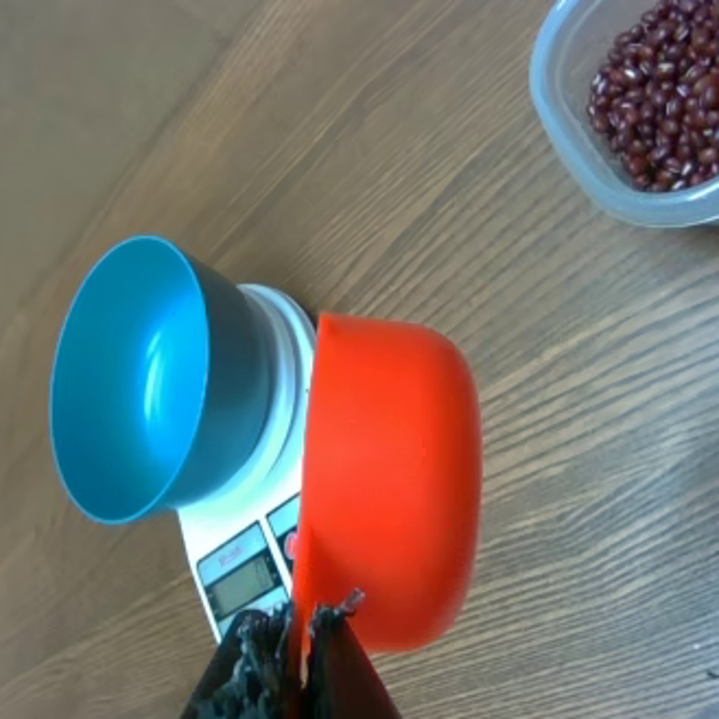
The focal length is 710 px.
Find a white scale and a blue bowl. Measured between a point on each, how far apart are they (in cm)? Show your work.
White scale: at (239, 523), depth ≈ 43.9 cm
Blue bowl: at (162, 363), depth ≈ 48.1 cm
Gap across the image ≈ 11.5 cm
Depth gap = 48.1 - 43.9 = 4.2 cm
Straight-line distance = √(gap across the image² + depth gap²) = √(11.5² + 4.2²) = 12.2 cm
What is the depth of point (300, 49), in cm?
49.9
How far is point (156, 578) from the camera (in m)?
0.53
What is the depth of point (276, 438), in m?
0.41
